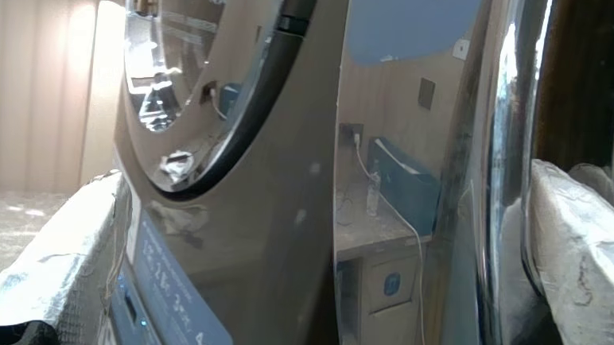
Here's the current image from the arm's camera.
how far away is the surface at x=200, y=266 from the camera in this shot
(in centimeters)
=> 49.0 centimeters.
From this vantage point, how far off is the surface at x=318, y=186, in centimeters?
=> 35.4 centimeters.
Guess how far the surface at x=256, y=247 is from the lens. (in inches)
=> 15.9 inches.
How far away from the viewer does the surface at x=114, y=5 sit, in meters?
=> 1.377 meters.
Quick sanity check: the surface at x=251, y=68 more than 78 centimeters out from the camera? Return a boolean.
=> False
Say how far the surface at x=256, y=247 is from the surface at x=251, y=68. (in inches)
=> 5.5 inches.
